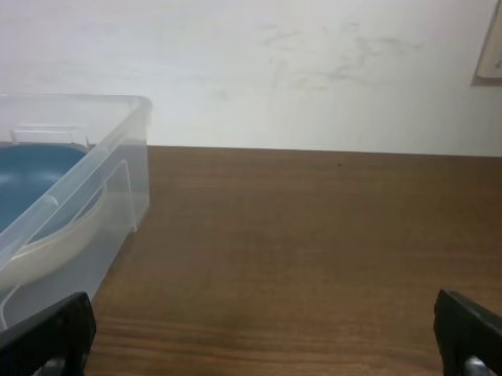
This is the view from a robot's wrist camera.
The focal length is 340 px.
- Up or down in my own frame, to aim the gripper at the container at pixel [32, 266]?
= down
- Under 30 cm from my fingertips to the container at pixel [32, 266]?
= yep
